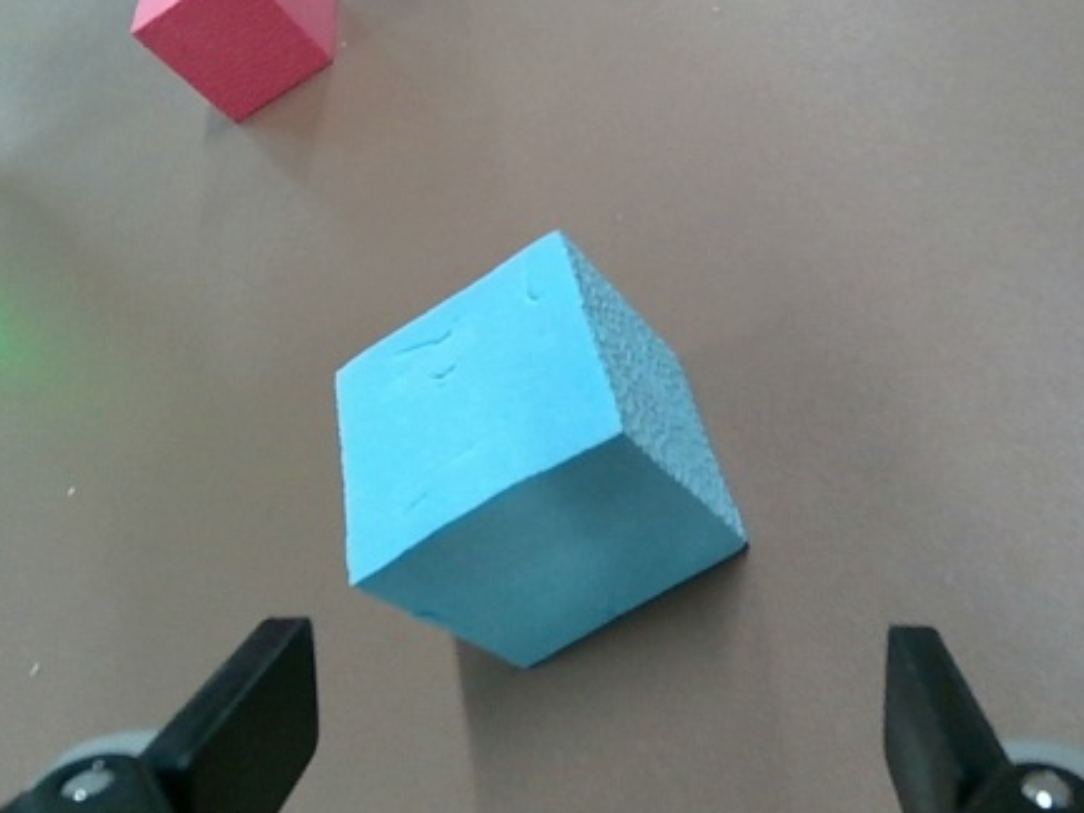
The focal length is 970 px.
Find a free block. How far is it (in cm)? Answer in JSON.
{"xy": [535, 488], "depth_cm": 18.4}
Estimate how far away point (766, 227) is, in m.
0.274
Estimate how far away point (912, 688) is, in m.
0.130
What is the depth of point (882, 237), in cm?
25.3
